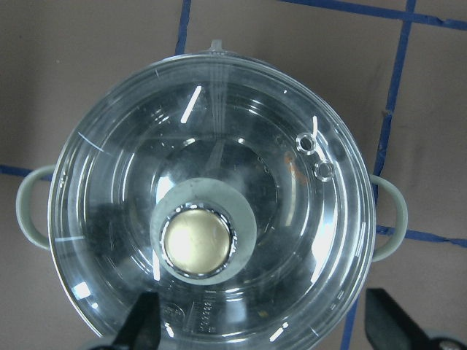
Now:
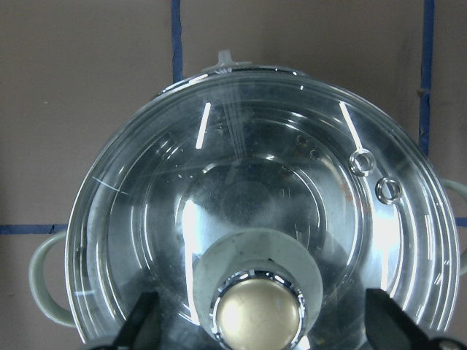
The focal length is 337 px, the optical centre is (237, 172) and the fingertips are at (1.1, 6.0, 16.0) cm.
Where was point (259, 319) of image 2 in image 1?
[197, 241]
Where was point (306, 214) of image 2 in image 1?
[265, 193]
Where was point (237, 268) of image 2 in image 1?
[189, 201]
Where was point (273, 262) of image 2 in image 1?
[219, 205]
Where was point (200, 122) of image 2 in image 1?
[189, 100]
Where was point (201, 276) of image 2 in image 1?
[160, 210]
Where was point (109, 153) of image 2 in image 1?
[104, 102]
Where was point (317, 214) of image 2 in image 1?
[274, 195]
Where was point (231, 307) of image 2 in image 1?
[178, 227]
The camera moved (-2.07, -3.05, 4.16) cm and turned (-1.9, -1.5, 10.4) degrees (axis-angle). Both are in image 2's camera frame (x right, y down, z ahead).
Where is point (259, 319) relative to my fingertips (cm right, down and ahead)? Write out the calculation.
Match in image 1: (197, 241)
Lens distortion: small
Without the rotation = (197, 241) rotated by (1.9, 1.5, -10.4) degrees = (218, 235)
Shift in y = 235 - 319 = -84 px
Pixels from centre = 235 - 172 = 63 px
Depth = (focal length * move down - pixels from centre * move ahead) / shift = (337 * (-3.05) - 63 * 4.16) / (-84) = (-1027.85 - 262.08) / (-84) = -1289.93 / (-84) = 15.4 cm
Right of the camera = (x - centre x) * depth / focal length = (259 - 237) * 15.4 / 337 = 1.0 cm
Down from the camera = (y - centre y) * depth / focal length = (319 - 172) * 15.4 / 337 = 6.7 cm
From the fingertips = (right, down, depth) - fingertips = (1.0, 6.7, 15.4) - (1.1, 6.0, 16.0) = (-0.1, 0.7, -0.6) cm
Between the fingers? yes
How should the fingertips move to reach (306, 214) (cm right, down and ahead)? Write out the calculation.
Match in image 1: (265, 193)
Lens distortion: small
Without the rotation = (265, 193) rotated by (1.9, 1.5, -10.4) degrees = (276, 176)
Shift in y = 176 - 214 = -38 px
Pixels from centre = 176 - 172 = 4 px
Depth = (focal length * move down - pixels from centre * move ahead) / shift = (337 * (-3.05) - 4 * 4.16) / (-38) = (-1027.85 - 16.64) / (-38) = -1044.49 / (-38) = 27.5 cm
Right of the camera = (x - centre x) * depth / focal length = (306 - 237) * 27.5 / 337 = 5.6 cm
Down from the camera = (y - centre y) * depth / focal length = (214 - 172) * 27.5 / 337 = 3.4 cm
From the fingertips = (right, down, depth) - fingertips = (5.6, 3.4, 27.5) - (1.1, 6.0, 16.0) = (4.5, -2.6, 11.5) cm
Between the fingers? no
